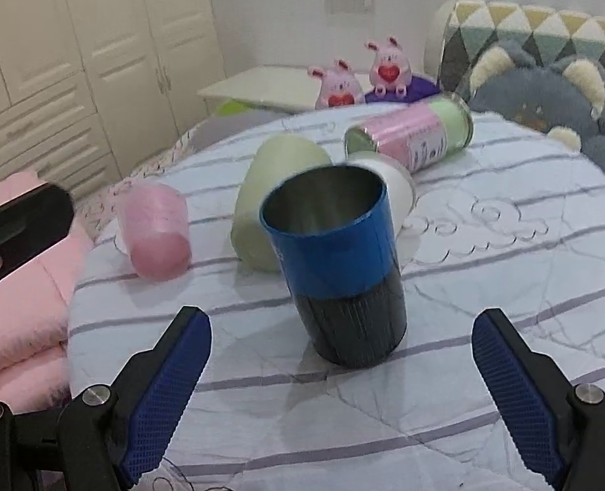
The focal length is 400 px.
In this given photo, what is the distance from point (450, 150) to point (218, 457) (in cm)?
35.8

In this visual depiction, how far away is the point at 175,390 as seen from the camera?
0.094 metres

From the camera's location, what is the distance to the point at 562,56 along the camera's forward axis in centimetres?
77.6

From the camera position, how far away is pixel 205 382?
247 mm

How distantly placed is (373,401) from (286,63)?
181.0 cm

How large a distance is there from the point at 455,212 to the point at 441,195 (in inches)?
1.18

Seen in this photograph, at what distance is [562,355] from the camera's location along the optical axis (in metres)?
0.206

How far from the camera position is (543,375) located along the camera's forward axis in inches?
3.00

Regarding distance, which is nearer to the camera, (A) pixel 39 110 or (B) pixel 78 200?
(A) pixel 39 110

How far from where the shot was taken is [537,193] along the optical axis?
336mm

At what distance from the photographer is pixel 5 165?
1443 mm

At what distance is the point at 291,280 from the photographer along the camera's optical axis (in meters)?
0.210

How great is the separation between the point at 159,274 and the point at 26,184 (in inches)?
43.97

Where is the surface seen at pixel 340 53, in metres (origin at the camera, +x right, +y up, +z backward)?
(0.146, 0.782, -1.517)

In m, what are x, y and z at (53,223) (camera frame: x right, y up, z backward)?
(-0.076, 0.005, -0.105)

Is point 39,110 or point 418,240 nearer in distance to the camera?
point 418,240

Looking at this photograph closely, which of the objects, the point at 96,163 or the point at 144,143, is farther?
the point at 144,143

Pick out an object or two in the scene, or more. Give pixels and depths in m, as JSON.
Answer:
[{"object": "pink-and-green can", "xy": [413, 134], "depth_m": 0.366}]
